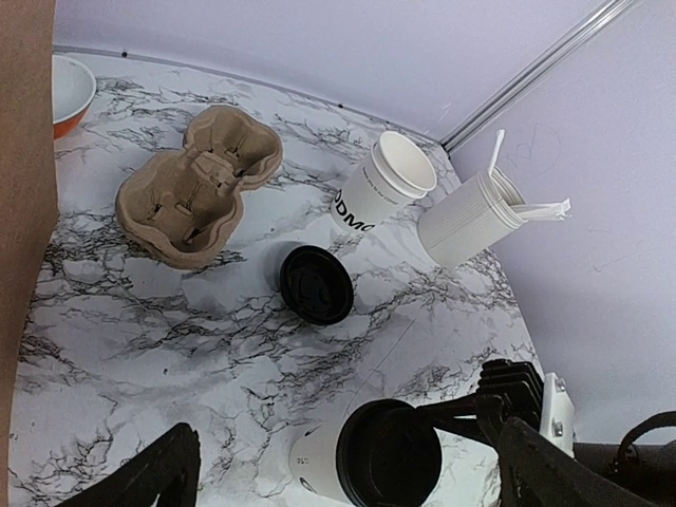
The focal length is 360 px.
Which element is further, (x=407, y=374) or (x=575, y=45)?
(x=575, y=45)

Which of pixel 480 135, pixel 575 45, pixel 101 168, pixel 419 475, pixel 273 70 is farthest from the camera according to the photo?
pixel 480 135

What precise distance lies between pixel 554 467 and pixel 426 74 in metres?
0.730

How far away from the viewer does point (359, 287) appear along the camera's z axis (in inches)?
17.23

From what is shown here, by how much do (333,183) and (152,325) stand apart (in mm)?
323

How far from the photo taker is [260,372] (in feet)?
1.031

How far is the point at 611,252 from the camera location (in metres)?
0.579

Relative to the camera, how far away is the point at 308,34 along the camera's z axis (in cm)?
49.5

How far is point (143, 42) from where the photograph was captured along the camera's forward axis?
405 mm

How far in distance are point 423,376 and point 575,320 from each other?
437mm

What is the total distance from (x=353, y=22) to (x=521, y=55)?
1.331 ft

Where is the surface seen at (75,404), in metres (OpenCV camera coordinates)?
(-0.208, 0.111, 0.205)

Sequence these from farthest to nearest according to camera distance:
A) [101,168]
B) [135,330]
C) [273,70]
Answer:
[273,70], [101,168], [135,330]

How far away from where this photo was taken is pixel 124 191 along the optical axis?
0.833 ft

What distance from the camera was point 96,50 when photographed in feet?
1.221

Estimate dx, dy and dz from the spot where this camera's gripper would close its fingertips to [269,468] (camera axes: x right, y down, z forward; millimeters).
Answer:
(-67, 129, 179)

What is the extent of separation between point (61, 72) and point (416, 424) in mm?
481

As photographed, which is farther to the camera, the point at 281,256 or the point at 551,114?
the point at 551,114

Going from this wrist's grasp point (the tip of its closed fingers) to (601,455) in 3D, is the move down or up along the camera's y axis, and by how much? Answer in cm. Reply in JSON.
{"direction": "down", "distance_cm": 6.5}

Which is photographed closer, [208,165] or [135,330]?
[135,330]

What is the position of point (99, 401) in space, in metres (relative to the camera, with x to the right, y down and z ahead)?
(-0.192, 0.111, 0.219)

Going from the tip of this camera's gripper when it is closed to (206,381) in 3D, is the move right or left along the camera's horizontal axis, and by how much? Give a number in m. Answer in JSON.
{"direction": "left", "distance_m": 0.120}

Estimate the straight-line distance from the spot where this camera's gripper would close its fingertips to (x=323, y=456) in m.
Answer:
0.164

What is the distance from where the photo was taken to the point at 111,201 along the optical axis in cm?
29.9

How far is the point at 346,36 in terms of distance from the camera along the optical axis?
0.519m

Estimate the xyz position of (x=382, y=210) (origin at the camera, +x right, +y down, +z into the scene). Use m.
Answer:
(0.046, -0.060, 0.425)
